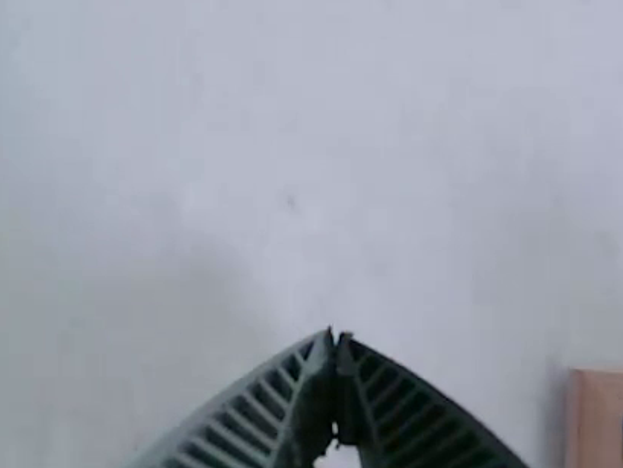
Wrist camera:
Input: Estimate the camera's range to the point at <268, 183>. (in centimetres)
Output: 16.7 centimetres
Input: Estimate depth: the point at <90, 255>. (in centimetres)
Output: 16.7 centimetres
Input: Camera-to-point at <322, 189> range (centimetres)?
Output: 16.6 centimetres
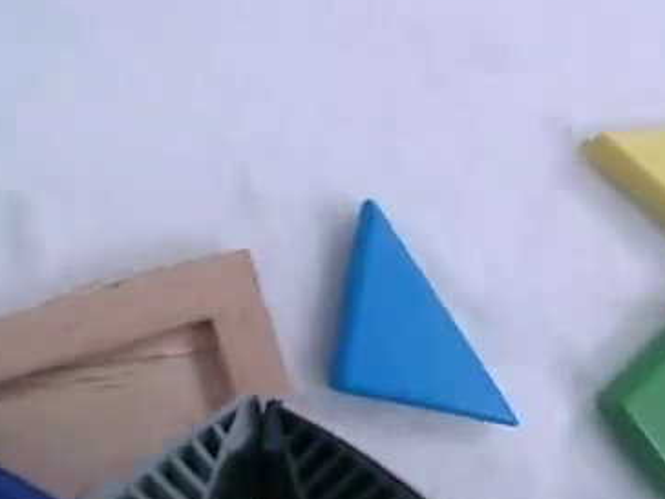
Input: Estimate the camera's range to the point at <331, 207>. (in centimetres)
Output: 15.1 centimetres
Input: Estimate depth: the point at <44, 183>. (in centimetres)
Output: 14.0 centimetres
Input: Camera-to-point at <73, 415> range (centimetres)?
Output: 13.6 centimetres
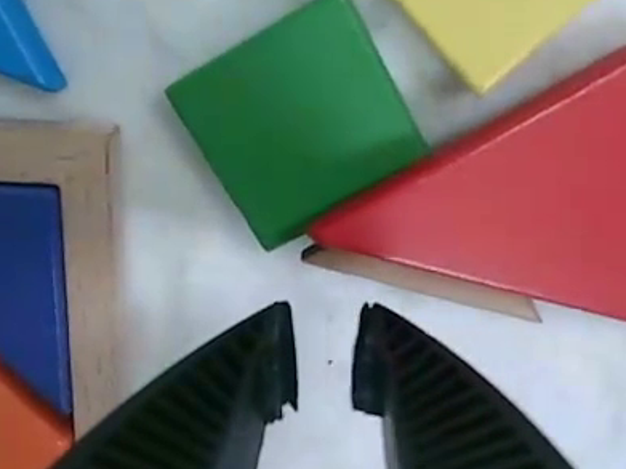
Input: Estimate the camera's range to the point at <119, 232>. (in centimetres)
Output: 13.8 centimetres
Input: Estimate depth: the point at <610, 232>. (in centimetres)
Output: 12.5 centimetres
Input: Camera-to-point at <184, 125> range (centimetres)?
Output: 13.4 centimetres
